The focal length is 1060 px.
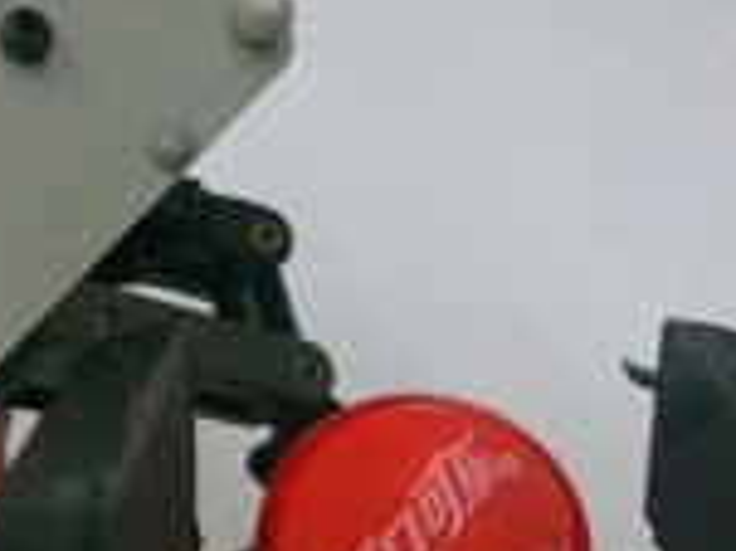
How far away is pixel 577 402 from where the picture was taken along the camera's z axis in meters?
0.338

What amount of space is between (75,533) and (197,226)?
0.279ft

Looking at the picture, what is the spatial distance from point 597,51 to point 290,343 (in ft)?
0.995

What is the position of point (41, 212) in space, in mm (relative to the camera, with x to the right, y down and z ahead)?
(-22, -4, 70)

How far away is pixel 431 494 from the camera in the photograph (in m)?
0.081

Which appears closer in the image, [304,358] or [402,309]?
[304,358]

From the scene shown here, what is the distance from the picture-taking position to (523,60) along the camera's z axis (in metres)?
0.423

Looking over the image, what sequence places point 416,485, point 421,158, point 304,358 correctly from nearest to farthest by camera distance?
1. point 416,485
2. point 304,358
3. point 421,158

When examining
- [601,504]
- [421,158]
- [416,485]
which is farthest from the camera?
[421,158]

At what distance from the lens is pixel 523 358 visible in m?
0.346

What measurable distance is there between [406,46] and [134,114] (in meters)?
0.357

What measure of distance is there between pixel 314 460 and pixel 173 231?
82 millimetres

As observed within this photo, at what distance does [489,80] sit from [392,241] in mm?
87

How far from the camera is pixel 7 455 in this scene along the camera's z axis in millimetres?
182

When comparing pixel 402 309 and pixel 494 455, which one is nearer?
pixel 494 455

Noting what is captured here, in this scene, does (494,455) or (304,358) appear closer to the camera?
(494,455)

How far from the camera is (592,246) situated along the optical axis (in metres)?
0.374

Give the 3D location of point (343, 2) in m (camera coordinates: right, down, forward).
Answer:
(-0.010, -0.109, 0.434)

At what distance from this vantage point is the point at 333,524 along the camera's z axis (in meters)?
0.080

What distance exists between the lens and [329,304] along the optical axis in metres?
0.353

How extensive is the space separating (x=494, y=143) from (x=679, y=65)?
3.49 inches

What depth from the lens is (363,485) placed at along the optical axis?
0.267 feet

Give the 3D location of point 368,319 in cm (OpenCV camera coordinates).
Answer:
(0.0, 1.5, 35.0)
